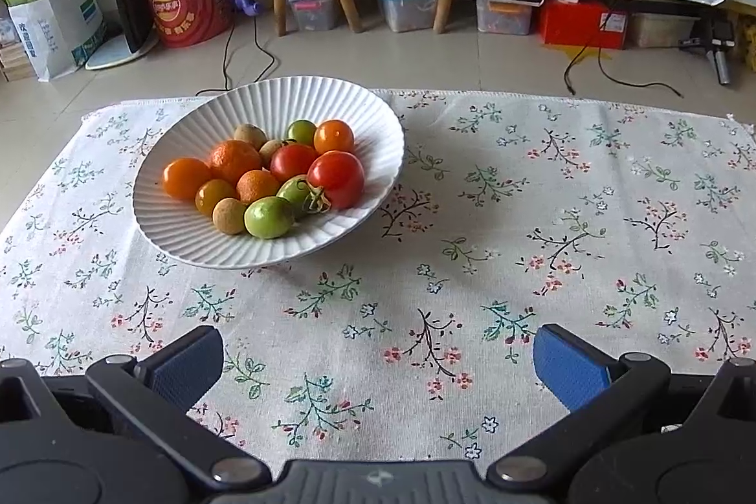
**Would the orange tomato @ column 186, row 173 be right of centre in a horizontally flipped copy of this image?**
yes

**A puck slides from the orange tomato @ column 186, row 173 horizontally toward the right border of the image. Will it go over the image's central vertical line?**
yes

